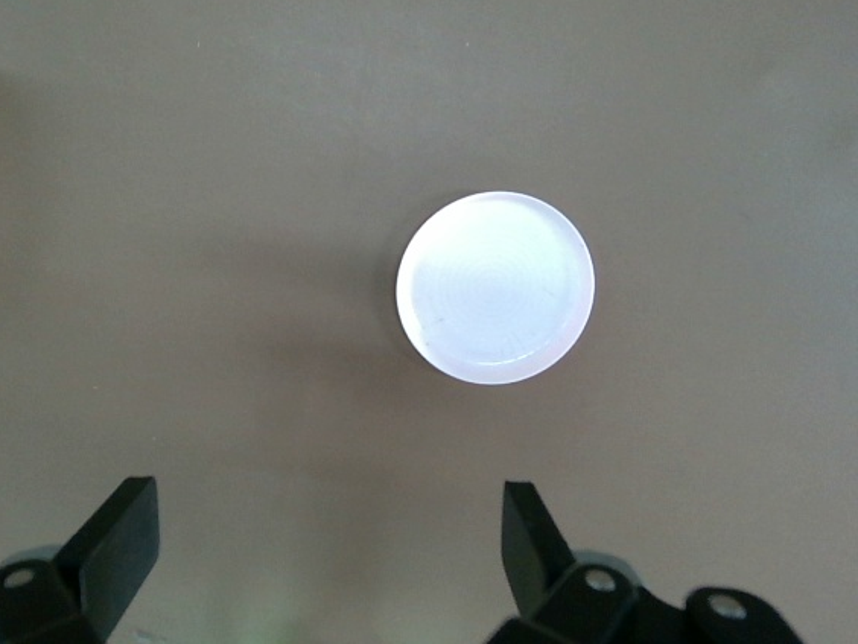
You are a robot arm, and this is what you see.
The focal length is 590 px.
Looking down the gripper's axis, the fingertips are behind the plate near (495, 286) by 402 millimeters.
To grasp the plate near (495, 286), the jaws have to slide right.
